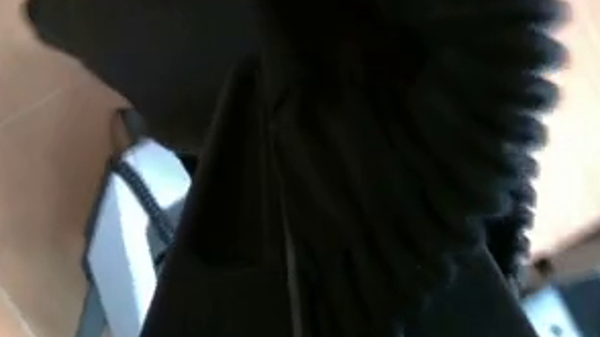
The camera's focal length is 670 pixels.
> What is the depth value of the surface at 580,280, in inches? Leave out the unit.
16.2
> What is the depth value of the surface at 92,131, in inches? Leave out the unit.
45.7
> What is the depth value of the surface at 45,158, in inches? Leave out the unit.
45.1
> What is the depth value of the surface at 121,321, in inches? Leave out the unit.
38.6
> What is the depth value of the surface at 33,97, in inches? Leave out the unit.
44.0
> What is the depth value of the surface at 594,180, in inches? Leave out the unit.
59.6
